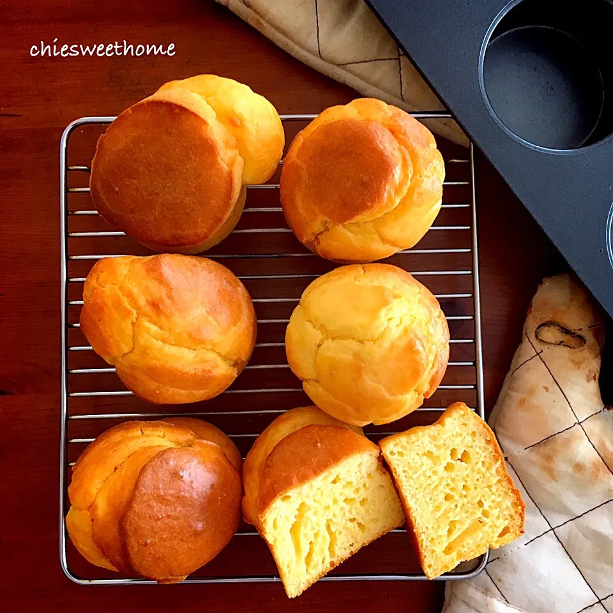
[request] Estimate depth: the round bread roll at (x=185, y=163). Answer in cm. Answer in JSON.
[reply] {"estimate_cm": 42.2}
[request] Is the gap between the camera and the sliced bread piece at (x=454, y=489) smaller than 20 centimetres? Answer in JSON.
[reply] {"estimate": false}
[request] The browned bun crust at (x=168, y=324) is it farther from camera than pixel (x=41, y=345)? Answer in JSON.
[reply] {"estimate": false}
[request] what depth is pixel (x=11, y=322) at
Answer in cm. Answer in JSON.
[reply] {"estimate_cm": 48.5}
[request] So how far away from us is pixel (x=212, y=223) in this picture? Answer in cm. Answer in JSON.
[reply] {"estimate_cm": 43.0}
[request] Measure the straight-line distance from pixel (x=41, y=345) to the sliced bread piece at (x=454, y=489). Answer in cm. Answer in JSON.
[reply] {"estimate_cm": 21.2}
